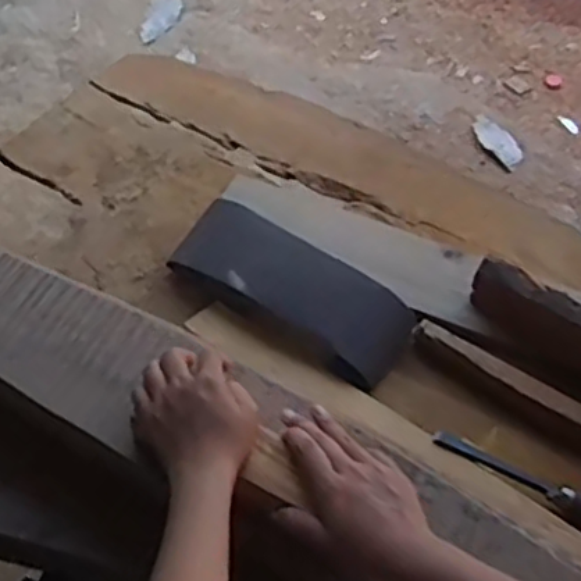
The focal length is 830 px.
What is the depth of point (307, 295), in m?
0.877
